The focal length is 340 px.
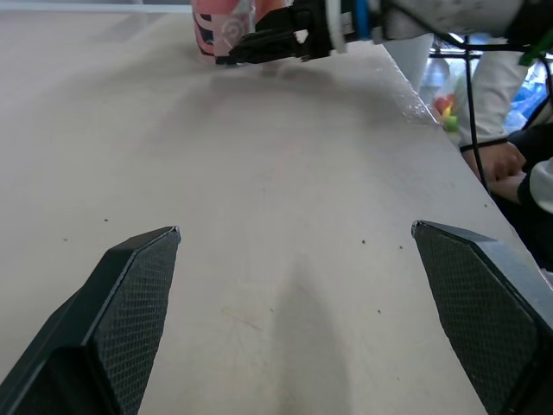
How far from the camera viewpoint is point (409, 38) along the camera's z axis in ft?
1.020

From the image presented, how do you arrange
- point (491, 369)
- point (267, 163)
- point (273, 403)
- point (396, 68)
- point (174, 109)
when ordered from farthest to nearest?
point (396, 68), point (174, 109), point (267, 163), point (273, 403), point (491, 369)

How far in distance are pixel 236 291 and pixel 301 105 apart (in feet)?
0.693

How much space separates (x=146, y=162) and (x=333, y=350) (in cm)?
17.9

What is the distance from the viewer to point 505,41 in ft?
1.042

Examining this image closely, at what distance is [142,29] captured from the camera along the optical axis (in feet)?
1.774

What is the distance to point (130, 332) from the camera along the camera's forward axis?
0.224ft

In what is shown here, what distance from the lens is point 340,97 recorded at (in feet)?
1.080

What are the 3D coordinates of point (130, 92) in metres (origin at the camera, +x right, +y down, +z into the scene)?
(-0.146, -0.115, 0.338)

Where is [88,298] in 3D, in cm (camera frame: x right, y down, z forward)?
(-3.6, 1.7, 6.4)

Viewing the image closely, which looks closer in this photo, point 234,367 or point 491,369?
point 491,369

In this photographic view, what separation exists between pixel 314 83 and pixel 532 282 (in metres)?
0.328

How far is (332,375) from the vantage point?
0.123m

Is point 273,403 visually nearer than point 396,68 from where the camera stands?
Yes

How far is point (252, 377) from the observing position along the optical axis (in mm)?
122

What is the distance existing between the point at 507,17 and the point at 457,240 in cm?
29.5

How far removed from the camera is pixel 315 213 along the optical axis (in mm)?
193

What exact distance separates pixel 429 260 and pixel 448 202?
12.4 cm

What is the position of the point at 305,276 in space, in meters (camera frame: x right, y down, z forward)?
(0.013, 0.032, 0.158)

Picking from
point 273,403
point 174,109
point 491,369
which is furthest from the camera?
point 174,109

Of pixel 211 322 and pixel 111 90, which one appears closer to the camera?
pixel 211 322

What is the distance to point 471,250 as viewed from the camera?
7.4 cm

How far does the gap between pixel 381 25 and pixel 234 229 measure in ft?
0.811
